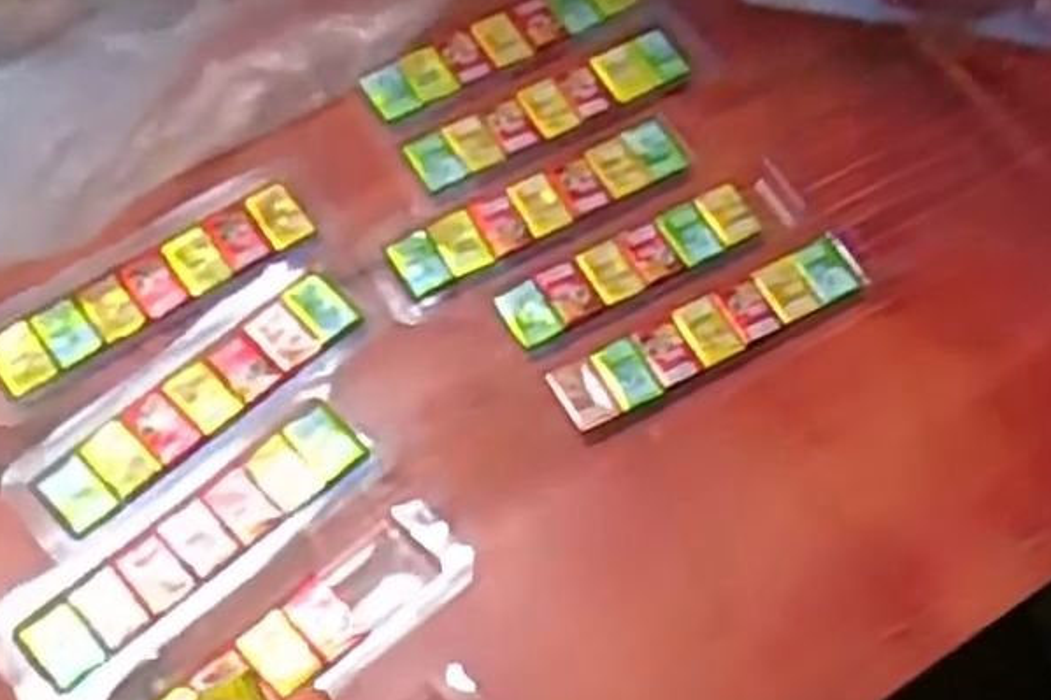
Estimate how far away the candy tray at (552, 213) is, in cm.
46.5
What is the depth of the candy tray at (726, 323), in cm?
44.4
